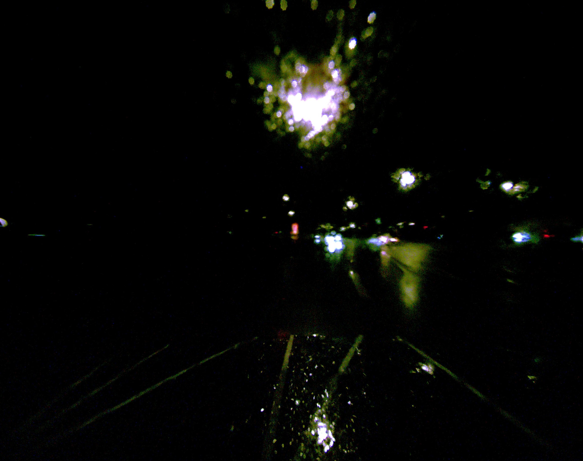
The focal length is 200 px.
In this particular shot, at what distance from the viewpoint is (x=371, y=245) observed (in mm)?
25640

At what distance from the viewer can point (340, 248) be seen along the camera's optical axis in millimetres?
20971

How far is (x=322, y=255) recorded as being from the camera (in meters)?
14.4

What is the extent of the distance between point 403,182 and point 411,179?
1.40 metres

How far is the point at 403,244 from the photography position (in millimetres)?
26652

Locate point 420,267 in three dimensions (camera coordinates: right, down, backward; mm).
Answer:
(5823, 1564, -9315)

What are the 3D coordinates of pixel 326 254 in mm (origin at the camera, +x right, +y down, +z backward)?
(2448, 1571, -14746)

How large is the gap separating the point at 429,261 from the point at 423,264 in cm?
172

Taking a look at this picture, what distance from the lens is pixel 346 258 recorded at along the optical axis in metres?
12.6

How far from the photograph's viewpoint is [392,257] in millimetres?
12692

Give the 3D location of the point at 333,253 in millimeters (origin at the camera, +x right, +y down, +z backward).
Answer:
(3126, 1573, -15648)

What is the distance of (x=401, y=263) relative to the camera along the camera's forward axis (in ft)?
35.7

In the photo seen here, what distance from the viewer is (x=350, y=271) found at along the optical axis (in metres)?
8.47

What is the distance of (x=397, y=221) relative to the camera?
35704mm

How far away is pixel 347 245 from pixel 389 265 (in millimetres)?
16279
